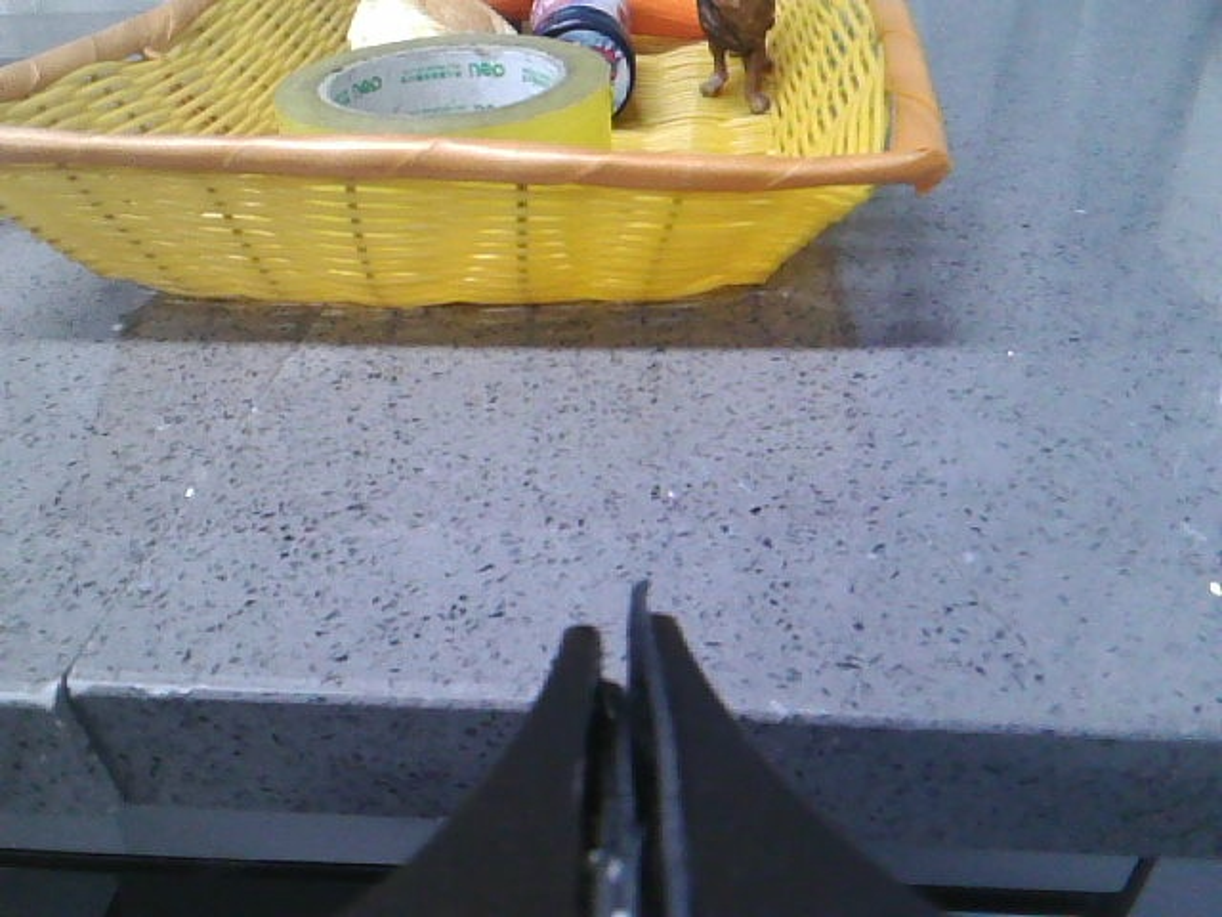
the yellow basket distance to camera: 25.3 centimeters
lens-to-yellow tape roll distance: 34.6 centimeters
